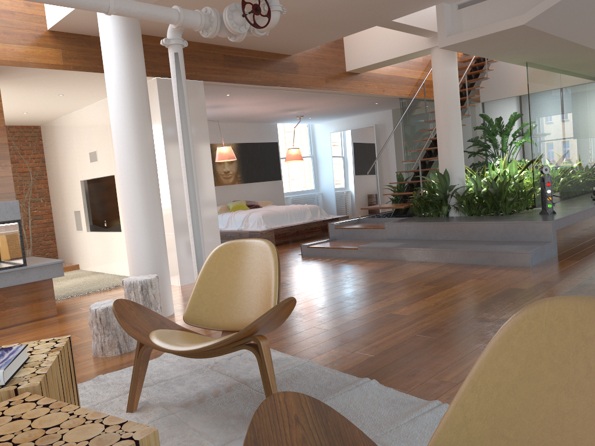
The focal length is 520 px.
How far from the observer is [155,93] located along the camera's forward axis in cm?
555

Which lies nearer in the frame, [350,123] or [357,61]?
[357,61]

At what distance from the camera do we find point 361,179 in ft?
38.3

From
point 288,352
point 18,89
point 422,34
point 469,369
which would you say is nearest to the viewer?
point 469,369

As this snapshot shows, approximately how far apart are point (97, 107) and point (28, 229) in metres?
2.61

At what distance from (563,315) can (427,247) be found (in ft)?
15.5

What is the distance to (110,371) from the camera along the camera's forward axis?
10.2 ft

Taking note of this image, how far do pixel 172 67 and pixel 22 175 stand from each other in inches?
207

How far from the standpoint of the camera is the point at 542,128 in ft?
22.8

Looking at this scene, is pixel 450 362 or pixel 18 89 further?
pixel 18 89

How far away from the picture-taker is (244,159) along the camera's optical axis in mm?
10892

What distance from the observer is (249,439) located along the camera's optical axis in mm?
1122

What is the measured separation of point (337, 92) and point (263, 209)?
2.63m

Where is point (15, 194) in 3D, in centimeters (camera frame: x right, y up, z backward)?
(-409, 42, -749)

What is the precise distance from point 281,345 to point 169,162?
3015 mm

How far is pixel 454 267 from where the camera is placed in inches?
207

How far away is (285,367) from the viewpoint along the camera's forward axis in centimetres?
285

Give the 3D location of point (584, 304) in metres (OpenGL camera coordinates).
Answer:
(0.60, -0.17, -1.08)

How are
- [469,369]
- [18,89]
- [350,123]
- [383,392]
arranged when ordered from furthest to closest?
1. [350,123]
2. [18,89]
3. [469,369]
4. [383,392]

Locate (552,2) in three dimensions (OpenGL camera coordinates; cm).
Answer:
(226, 196, -457)

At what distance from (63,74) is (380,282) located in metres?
3.65

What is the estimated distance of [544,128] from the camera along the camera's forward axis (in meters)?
7.01

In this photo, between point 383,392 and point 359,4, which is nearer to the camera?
point 383,392
